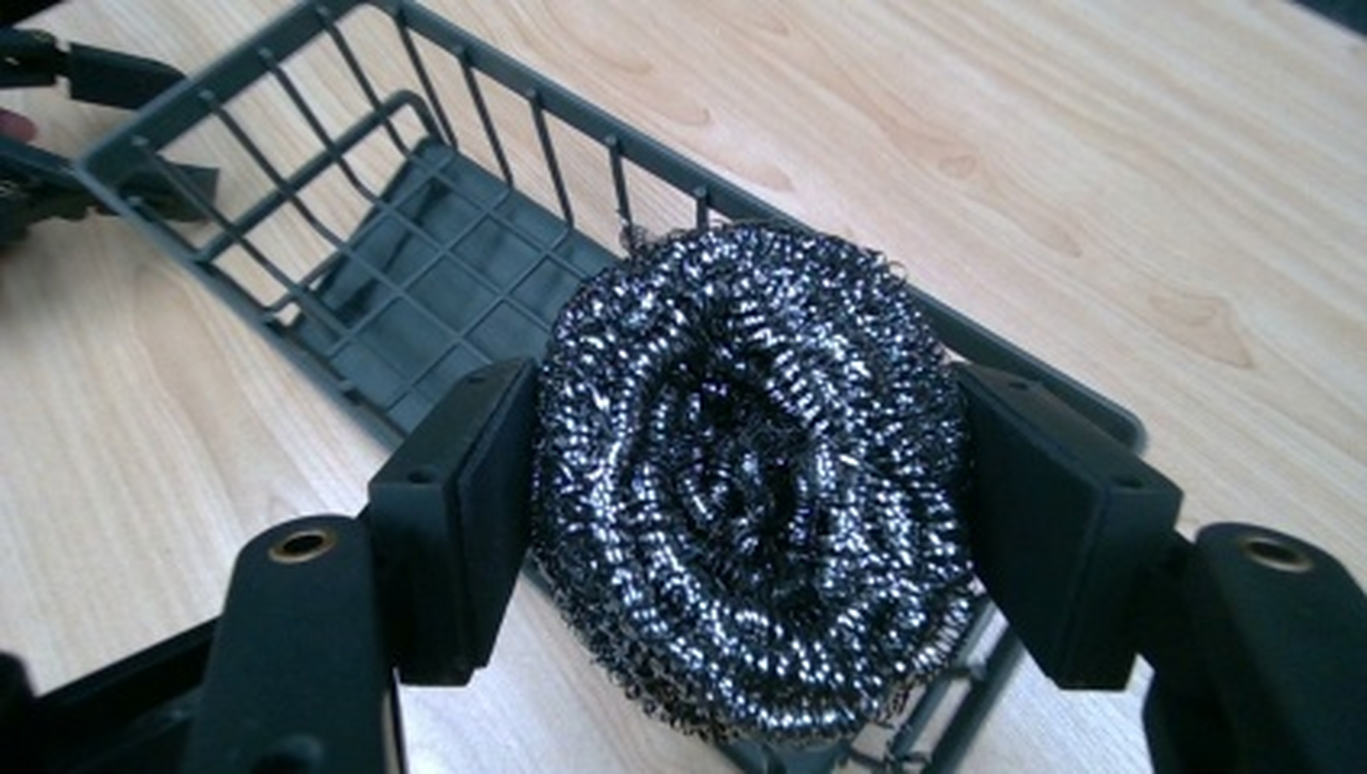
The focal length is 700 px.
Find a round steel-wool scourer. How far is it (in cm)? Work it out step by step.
Pixel: (752, 443)
Endpoints: (536, 485), (962, 485)
Span in the image = 962 - 536 = 426 px
Physical span ≈ 5.3 cm
Depth = focal length · physical span / span in the image = 700 · 5.3 / 426 = 8.7 cm
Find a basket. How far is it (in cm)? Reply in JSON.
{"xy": [420, 208], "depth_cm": 24.6}
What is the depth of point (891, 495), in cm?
8.2
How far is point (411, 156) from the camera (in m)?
0.242
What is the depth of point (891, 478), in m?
0.083
